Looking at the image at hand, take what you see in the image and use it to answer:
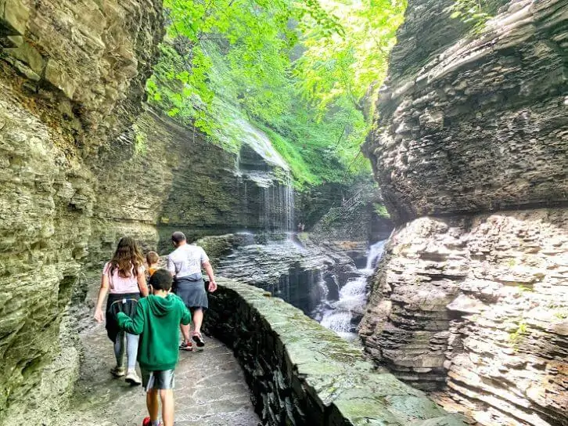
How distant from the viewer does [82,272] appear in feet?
14.6

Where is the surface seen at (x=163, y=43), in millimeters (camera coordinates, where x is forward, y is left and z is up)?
(11305, 4309, 6077)

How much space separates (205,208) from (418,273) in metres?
8.97

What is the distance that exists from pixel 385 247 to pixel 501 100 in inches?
273

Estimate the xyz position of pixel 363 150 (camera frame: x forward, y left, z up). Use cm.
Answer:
(1648, -415, 325)

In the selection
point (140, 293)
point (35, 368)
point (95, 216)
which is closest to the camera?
point (35, 368)

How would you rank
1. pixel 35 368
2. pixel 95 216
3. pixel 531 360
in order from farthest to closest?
pixel 95 216 → pixel 531 360 → pixel 35 368

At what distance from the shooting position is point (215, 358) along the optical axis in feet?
15.5

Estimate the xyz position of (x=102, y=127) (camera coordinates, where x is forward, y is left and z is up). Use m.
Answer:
(3.61, 2.07, 0.98)

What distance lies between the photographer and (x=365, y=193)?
23.9 m

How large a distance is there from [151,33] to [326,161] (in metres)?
19.0

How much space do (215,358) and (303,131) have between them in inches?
829

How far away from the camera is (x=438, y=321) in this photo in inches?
374

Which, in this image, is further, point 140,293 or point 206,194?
point 206,194

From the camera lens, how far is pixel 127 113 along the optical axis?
17.2ft

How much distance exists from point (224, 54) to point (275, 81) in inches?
263

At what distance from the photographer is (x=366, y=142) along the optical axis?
1586cm

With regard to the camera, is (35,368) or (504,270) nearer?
(35,368)

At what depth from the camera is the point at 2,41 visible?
2.01m

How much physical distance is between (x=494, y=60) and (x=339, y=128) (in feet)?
53.6

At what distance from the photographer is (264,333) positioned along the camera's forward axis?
379 centimetres

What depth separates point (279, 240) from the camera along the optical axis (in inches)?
654
